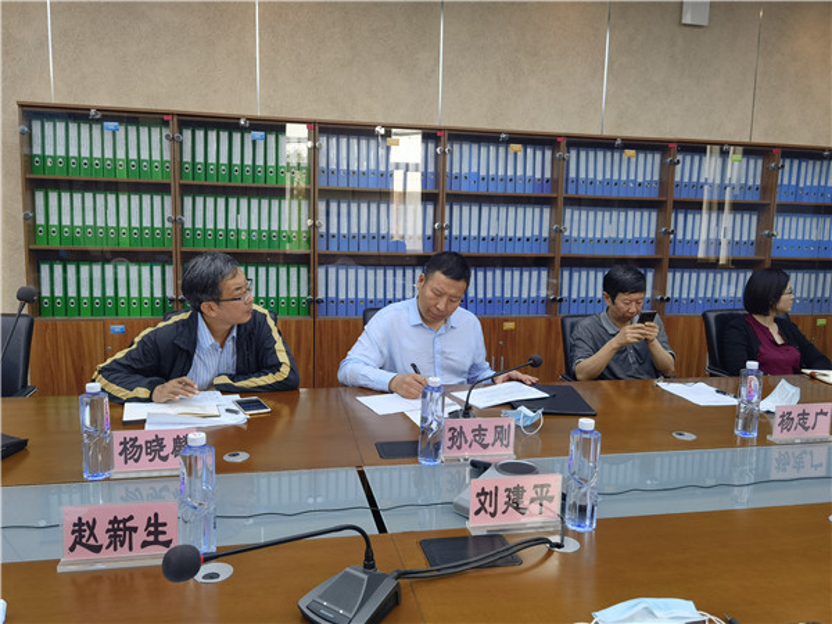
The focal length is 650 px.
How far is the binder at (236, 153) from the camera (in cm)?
401.8
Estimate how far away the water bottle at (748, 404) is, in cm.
199.7
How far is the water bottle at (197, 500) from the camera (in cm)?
124.1
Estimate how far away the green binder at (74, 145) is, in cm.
383.5
